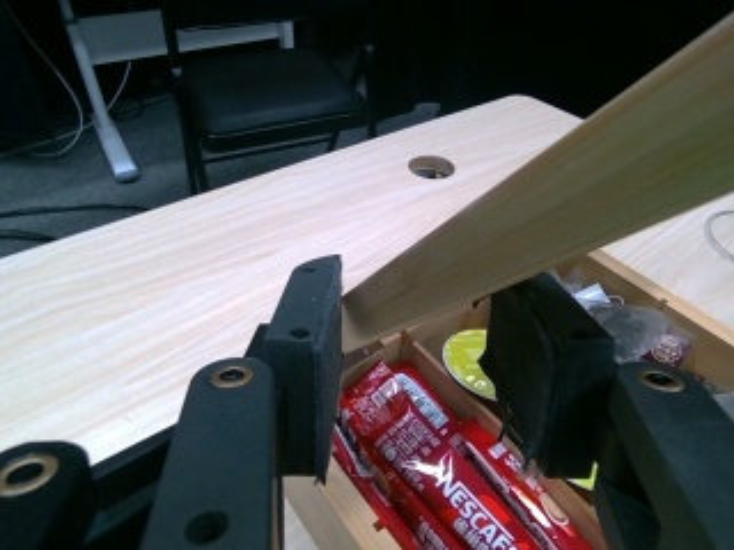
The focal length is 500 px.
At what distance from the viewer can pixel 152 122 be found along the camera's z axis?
1.960m

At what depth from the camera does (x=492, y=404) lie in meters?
0.225

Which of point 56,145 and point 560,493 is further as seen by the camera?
point 56,145

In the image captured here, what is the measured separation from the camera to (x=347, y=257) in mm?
416

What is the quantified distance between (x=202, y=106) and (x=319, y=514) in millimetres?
1070

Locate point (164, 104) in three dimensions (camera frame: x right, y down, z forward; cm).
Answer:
(-84.3, -71.0, 207.7)

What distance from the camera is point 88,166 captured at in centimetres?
170.3

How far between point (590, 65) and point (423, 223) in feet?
3.349

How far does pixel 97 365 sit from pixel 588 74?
1.283 m

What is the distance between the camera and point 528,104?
0.669 metres

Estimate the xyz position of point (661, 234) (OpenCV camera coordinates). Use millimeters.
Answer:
(272, -37, 451)

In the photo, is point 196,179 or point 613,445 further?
point 196,179

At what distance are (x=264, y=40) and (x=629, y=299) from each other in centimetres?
206.8

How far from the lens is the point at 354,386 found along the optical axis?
238 millimetres

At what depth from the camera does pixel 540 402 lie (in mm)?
78

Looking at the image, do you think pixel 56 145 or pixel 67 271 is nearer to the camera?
pixel 67 271

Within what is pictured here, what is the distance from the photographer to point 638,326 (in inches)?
10.81

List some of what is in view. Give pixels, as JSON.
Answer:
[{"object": "lid", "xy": [599, 173]}]
